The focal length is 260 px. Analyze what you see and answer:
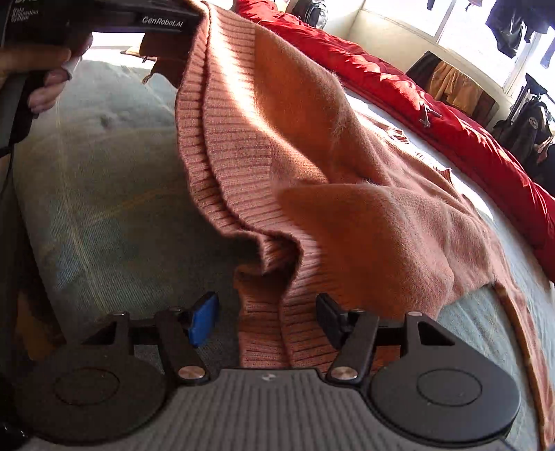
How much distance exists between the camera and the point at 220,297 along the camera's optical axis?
156 mm

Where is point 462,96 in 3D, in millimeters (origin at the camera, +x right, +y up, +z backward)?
(1261, 919, -1121)

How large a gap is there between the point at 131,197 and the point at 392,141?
0.447 meters

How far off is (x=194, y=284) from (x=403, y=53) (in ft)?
8.541

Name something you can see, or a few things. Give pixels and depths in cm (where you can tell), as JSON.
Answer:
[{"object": "ribbed hem", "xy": [273, 312], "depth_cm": 13.9}, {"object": "sweater", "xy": [347, 166]}]

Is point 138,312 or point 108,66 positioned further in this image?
point 108,66

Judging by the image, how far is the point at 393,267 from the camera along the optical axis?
0.151 meters

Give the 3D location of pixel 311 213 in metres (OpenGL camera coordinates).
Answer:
(0.030, 0.018, -0.177)

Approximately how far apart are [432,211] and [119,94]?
419 mm

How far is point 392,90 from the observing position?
64.2 cm

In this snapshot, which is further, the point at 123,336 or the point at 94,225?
the point at 94,225

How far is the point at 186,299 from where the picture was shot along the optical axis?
5.90 inches

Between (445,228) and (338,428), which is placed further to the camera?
(445,228)

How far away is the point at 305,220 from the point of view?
0.579ft

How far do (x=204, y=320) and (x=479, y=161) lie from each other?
2.686 feet

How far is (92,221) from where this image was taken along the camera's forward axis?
16.1 cm

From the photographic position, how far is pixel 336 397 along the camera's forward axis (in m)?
0.048

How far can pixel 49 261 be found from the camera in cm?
13.4
